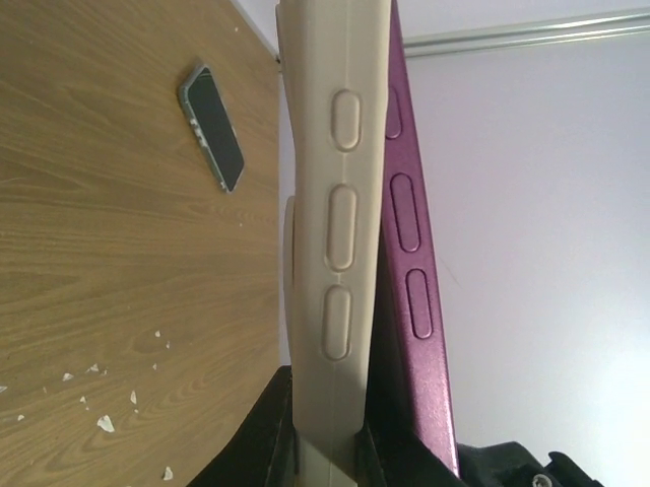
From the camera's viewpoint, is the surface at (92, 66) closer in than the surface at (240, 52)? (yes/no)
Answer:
yes
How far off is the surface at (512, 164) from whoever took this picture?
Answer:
Somewhere near 694 millimeters.
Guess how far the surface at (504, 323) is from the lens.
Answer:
Somewhere near 696 millimeters.
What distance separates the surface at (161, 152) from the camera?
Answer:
403 millimeters.
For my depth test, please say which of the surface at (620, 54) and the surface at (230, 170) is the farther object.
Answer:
It's the surface at (620, 54).
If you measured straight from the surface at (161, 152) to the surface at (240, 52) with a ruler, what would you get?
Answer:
They're about 258 millimeters apart.
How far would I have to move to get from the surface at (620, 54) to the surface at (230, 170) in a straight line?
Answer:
That's roughly 664 millimeters.
